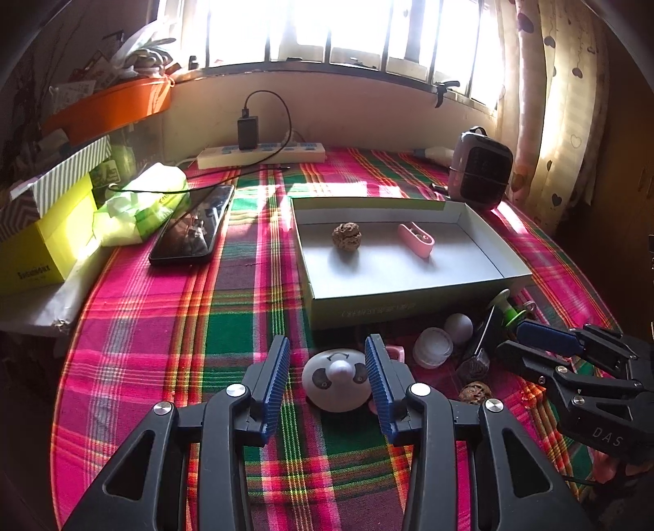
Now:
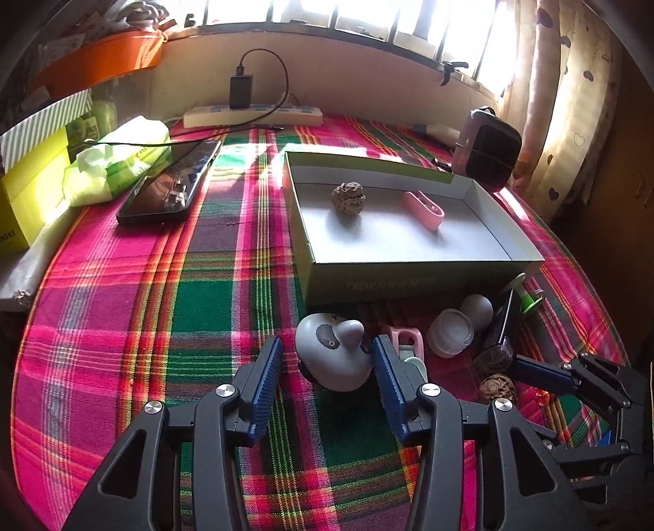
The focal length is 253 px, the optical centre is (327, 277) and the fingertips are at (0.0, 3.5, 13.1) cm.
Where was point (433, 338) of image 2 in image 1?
[416, 353]
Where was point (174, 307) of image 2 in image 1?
[206, 335]
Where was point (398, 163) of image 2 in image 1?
[392, 199]
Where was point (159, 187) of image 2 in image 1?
[184, 232]
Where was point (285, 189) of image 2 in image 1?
[292, 231]
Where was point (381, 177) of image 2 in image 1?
[378, 212]
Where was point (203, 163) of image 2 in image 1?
[220, 209]
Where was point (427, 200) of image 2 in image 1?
[419, 230]
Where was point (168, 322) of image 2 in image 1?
[202, 347]
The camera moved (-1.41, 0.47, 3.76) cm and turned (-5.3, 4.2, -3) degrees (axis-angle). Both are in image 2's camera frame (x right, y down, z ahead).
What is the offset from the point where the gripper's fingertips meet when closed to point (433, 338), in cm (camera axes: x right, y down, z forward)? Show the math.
Same point in image 1: (416, 353)
Lens distortion: small
Corrected for the turn = (416, 353) rotated by (5.3, -4.2, 3) degrees = (391, 331)
Parallax in x = 391 − 433 = -42 px
Pixels from centre = 391 − 327 = 64 px
Depth = (focal length × move right − pixels from centre × move ahead) / parallax = (253 × (-1.41) − 64 × 3.76) / (-42) = (-356.73 − 240.64) / (-42) = -597.37 / (-42) = 14.2 cm
Right of the camera ≈ 6.5 cm
Down from the camera ≈ 3.7 cm
Offset = (right, down, depth) − fingertips = (6.5, 3.7, 14.2) − (0.0, 3.5, 13.1) = (6.5, 0.2, 1.1) cm
Between the fingers? no
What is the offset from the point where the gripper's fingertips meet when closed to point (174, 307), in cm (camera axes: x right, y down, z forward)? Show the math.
Same point in image 1: (206, 335)
Lens distortion: too large to triangulate
Depth by eye ≈ 13.1 cm
Right of the camera ≈ -9.2 cm
Down from the camera ≈ 1.8 cm
Offset = (right, down, depth) − fingertips = (-9.2, 1.8, 13.1) − (0.0, 3.5, 13.1) = (-9.2, -1.7, 0.0) cm
Between the fingers? no
